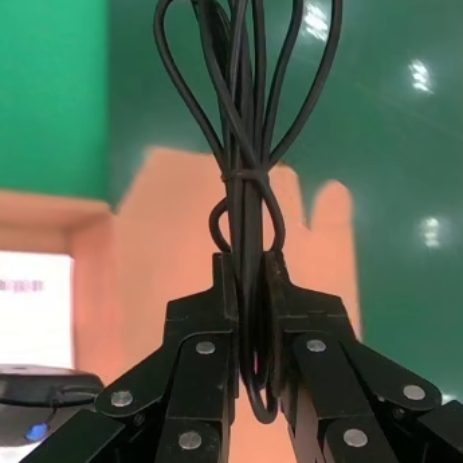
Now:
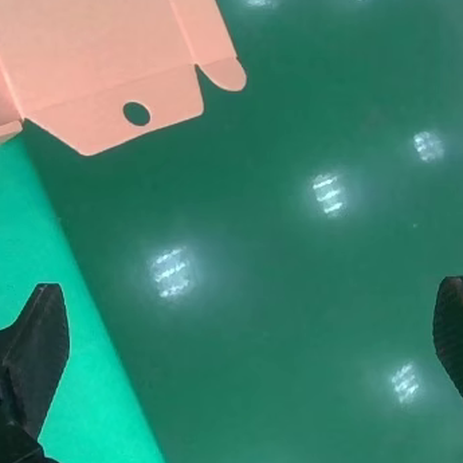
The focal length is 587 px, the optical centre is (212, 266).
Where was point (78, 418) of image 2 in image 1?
out of view
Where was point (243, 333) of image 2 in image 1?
out of view
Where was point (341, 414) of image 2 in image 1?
out of view
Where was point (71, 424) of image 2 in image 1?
out of view
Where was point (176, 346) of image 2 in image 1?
out of view
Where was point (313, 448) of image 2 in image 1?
out of view
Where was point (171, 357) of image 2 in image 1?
out of view
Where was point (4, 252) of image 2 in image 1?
out of view
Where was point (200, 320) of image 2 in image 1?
out of view
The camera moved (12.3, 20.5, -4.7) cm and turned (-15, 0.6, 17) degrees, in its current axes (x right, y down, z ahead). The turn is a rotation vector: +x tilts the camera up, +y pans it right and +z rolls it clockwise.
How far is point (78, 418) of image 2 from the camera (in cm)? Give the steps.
In image 1: out of view, so can't triangulate
Depth ≈ 46.5 cm
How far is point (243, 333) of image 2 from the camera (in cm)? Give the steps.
In image 1: out of view, so can't triangulate
Depth ≈ 60.8 cm
